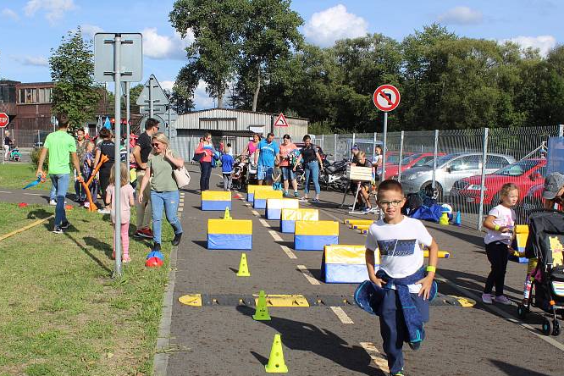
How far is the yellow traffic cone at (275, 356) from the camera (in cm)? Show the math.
Opposite edges: (277, 333), (277, 373)
Real size ≈ 32.8 cm
Apparent size = 373 - 333 = 40 px
Focal length ≈ 700 px
Distance = focal length · real size / apparent size = 700 · 32.8 / 40 = 574.0 cm
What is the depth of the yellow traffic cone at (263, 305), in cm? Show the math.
Opposite edges: (260, 290), (266, 321)
Real size ≈ 32.7 cm
Apparent size = √((266 - 260)² + (321 - 290)²) = 32 px
Distance = focal length · real size / apparent size = 700 · 32.7 / 32 = 715.3 cm
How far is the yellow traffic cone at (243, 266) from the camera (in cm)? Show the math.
Opposite edges: (243, 252), (243, 276)
Real size ≈ 33.7 cm
Apparent size = 276 - 252 = 24 px
Distance = focal length · real size / apparent size = 700 · 33.7 / 24 = 982.9 cm
